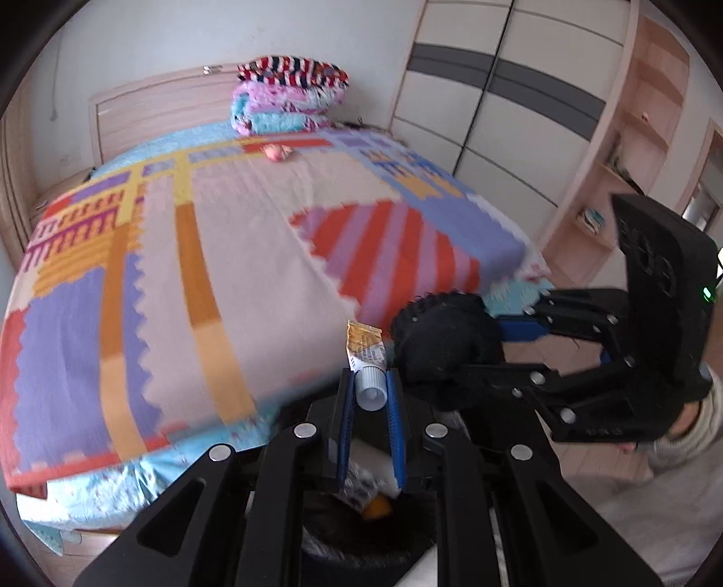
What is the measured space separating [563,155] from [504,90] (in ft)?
2.01

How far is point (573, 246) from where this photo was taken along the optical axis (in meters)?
1.63

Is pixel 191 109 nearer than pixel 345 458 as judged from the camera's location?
No

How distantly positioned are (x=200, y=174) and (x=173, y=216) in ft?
0.40

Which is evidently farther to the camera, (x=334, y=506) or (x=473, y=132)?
(x=473, y=132)

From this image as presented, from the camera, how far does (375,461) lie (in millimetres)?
356

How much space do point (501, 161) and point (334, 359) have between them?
191.8cm

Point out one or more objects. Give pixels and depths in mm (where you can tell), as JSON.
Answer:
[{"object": "wide bed", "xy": [190, 252], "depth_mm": 227}, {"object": "sliding wardrobe", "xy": [506, 90], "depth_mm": 1235}, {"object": "white tube", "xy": [367, 361], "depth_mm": 129}, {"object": "pale wooden headboard", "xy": [149, 108]}, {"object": "bedspread", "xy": [235, 252], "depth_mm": 241}]

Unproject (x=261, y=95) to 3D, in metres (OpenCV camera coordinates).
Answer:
(-0.599, -1.192, 1.115)

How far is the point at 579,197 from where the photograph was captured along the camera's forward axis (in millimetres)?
1234

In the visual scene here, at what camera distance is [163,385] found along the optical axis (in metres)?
0.15

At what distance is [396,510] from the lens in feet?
1.06

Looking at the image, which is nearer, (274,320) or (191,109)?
(274,320)

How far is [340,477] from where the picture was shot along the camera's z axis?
2.75 inches

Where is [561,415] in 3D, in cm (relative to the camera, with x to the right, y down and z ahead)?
(9.0, 5.0, 10.0)

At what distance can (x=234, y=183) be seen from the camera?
32.1 centimetres

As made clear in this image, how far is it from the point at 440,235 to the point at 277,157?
283mm

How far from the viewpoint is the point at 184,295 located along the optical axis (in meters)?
0.20
